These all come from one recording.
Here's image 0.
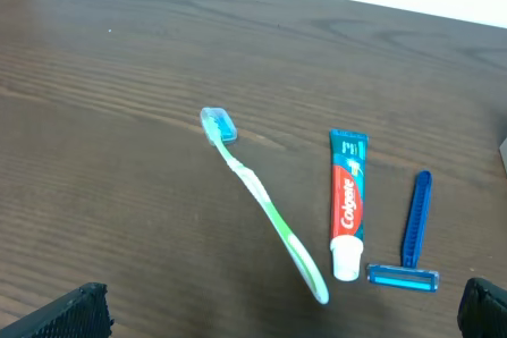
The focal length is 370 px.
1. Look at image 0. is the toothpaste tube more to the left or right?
right
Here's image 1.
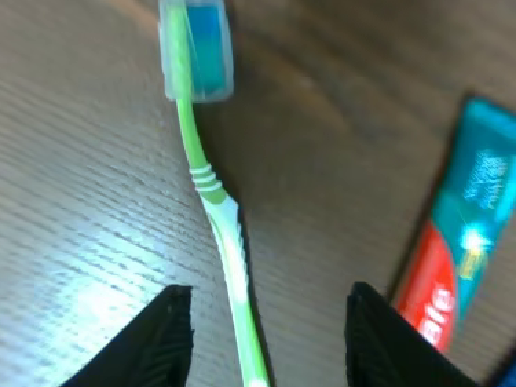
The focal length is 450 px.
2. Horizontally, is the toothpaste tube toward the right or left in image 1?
right
